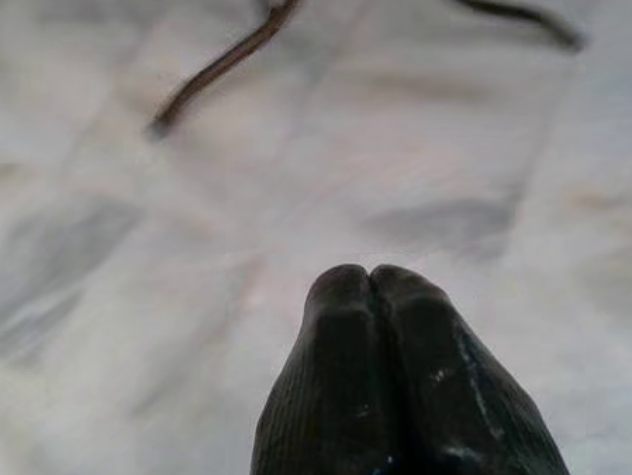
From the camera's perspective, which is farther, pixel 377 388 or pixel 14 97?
pixel 14 97

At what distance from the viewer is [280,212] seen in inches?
31.70

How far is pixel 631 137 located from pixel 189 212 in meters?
0.643

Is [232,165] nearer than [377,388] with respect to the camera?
No

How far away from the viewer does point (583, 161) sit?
812 mm

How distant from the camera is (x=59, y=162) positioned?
2.757ft

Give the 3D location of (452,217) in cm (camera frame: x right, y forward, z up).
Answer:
(19.0, 79.5, 2.8)

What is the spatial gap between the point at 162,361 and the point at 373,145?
1.364ft

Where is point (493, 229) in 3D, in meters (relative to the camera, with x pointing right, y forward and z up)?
(0.246, 0.792, 0.012)

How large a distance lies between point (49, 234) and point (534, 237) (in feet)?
2.232

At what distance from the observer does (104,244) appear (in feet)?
2.629

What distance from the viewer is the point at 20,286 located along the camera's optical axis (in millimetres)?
789

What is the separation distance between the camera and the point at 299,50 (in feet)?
2.900

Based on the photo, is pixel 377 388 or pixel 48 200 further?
pixel 48 200

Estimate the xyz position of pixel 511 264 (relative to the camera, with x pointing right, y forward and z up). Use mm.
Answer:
(267, 782, -36)

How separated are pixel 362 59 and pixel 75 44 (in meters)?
0.461

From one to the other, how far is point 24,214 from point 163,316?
262mm

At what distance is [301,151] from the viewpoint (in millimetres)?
830

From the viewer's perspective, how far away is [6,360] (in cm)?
75.8

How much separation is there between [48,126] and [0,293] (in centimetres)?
25.9

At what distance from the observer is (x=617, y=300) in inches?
30.77
